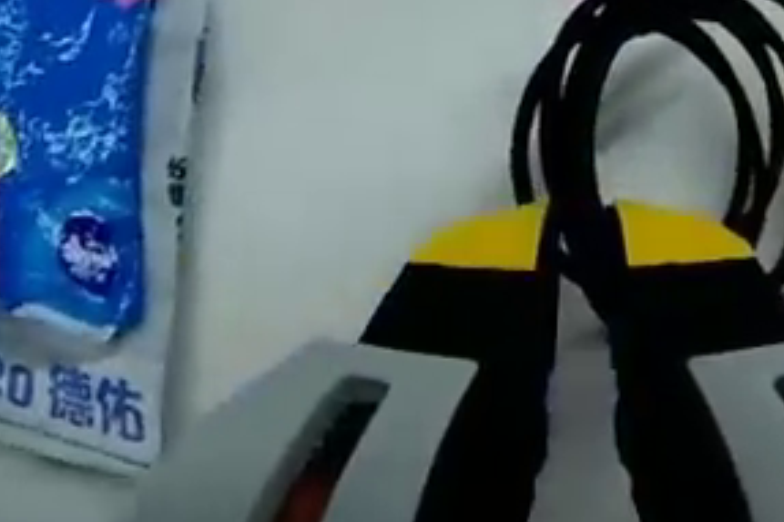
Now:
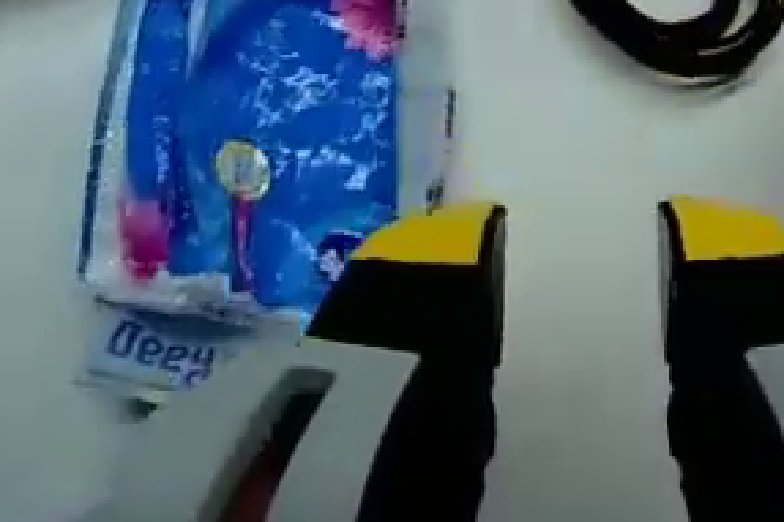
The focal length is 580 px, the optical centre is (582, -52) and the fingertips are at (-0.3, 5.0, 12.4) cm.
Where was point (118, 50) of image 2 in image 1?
out of view
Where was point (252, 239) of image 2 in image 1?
out of view
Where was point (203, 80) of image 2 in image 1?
out of view
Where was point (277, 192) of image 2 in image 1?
[23, 168]
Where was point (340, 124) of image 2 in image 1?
[85, 86]
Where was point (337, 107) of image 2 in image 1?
[83, 66]
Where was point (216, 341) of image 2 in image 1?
out of view
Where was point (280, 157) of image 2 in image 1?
[25, 126]
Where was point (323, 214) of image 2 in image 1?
[65, 193]
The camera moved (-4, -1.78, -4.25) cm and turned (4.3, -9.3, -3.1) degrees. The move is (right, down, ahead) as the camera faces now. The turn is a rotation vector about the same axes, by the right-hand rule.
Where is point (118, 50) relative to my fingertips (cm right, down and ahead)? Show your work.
Match in image 1: out of view, so can't triangulate
Depth by eye ≈ 15.5 cm
Right of the camera ≈ -16.5 cm
Down from the camera ≈ 3.6 cm
Offset = (right, down, depth) − fingertips = (-16.5, 3.6, 15.5) − (-0.3, 5.0, 12.4) = (-16.2, -1.4, 3.1) cm
If I closed now, would that point be between the fingertips? no
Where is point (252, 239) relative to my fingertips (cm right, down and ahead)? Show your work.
Match in image 1: out of view, so can't triangulate
Depth by eye ≈ 13.4 cm
Right of the camera ≈ -9.7 cm
Down from the camera ≈ 8.5 cm
Offset = (right, down, depth) − fingertips = (-9.7, 8.5, 13.4) − (-0.3, 5.0, 12.4) = (-9.4, 3.5, 1.0) cm
If I closed now, would that point be between the fingertips? no
